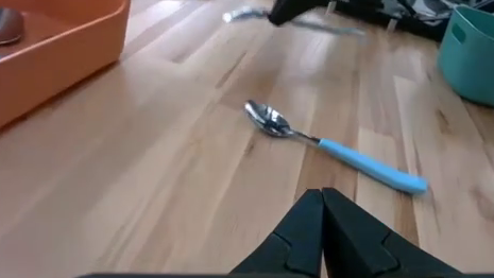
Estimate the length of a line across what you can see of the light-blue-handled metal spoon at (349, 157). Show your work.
Actual size ≈ 15.3 cm
Edge pixels: (244, 109), (423, 192)
Size in the image = √((423 − 244)² + (192 − 109)²) = 197 px
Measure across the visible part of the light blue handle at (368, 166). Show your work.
Actual size ≈ 8.7 cm
Edge pixels: (319, 146), (425, 190)
Size in the image = √((425 − 319)² + (190 − 146)²) = 115 px
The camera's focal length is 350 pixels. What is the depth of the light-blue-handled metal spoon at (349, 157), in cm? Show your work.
Distance from the camera = focal length × actual size / size in the image = 350 × 15.3 / 197 = 27.2 cm
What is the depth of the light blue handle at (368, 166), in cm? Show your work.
Distance from the camera = focal length × actual size / size in the image = 350 × 8.7 / 115 = 26.5 cm
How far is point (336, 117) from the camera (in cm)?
32.4
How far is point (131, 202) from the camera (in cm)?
19.7
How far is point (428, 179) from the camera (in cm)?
28.3
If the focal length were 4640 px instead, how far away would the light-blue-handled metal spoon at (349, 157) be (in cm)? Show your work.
Distance from the camera = focal length × actual size / size in the image = 4640 × 15.3 / 197 = 360.4 cm
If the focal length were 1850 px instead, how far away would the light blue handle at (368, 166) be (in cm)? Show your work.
Distance from the camera = focal length × actual size / size in the image = 1850 × 8.7 / 115 = 140.0 cm
